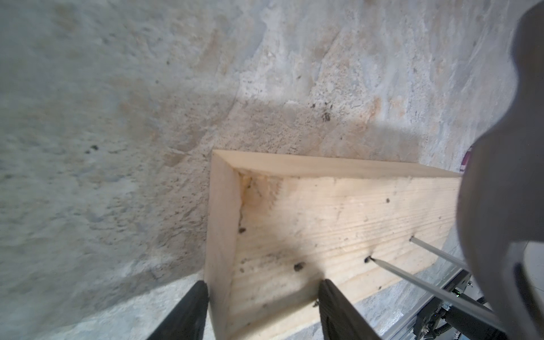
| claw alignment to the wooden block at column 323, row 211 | 24 millimetres to the right, 43 millimetres up. |
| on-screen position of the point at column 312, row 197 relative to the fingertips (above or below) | Above. |
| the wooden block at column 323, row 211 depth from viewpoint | 75 millimetres. |
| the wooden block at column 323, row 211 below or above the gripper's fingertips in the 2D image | Above. |
